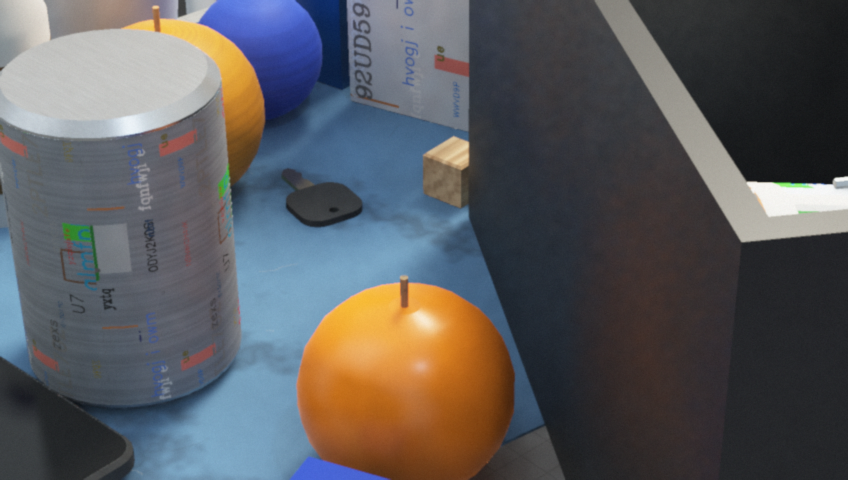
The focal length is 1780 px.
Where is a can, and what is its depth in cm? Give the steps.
Position in the image: (120, 216)
Edges: (103, 30), (133, 409)
Apparent size = sqrt((133 - 103)**2 + (409 - 30)**2) = 380 px
True size ~ 12.7 cm
Depth = focal length * true size / apparent size = 1780 * 12.7 / 380 = 59.5 cm
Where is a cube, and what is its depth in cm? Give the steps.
Position in the image: (447, 172)
Edges: (446, 141), (446, 202)
Apparent size = 202 - 141 = 61 px
True size ~ 2.5 cm
Depth = focal length * true size / apparent size = 1780 * 2.5 / 61 = 73.0 cm
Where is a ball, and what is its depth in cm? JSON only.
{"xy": [272, 47], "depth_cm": 74.2}
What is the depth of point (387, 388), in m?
0.522
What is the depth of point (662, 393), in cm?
43.8
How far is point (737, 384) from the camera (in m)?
0.384
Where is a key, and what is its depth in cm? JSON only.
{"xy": [320, 201], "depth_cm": 71.2}
